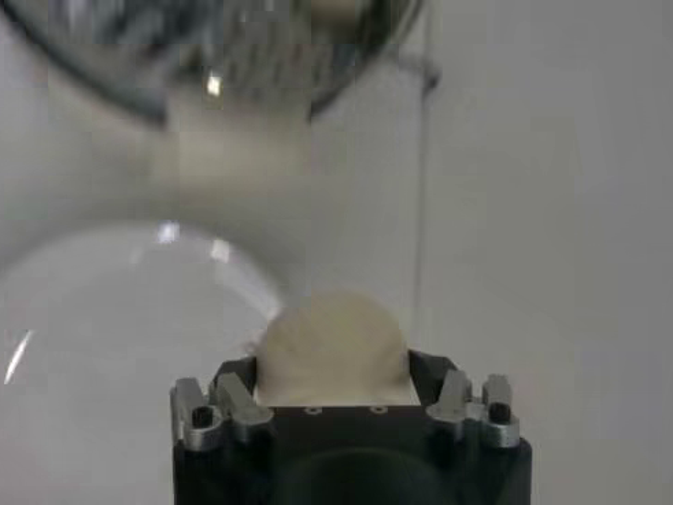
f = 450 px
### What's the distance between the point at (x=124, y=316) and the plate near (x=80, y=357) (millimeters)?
roughly 50 mm

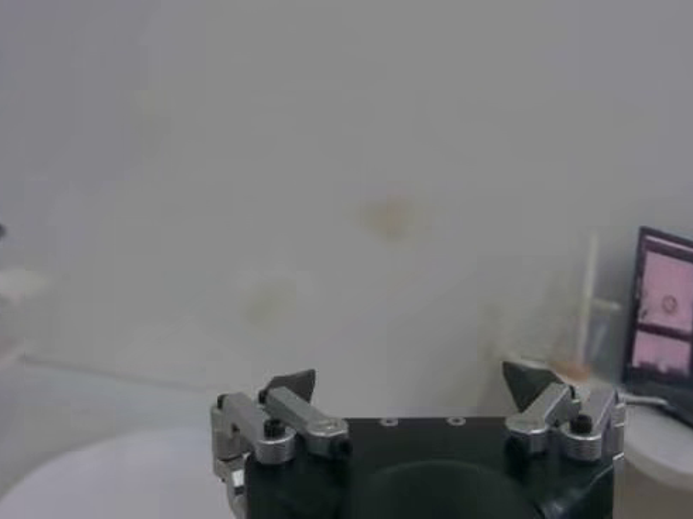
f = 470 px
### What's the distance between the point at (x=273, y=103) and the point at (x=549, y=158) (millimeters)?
roughly 424 mm

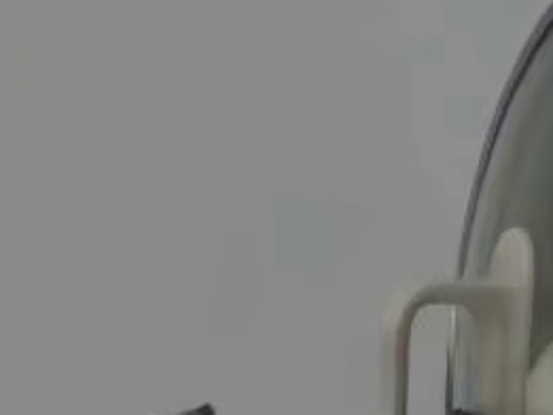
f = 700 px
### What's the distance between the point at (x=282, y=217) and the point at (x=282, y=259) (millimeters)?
roughly 32 mm

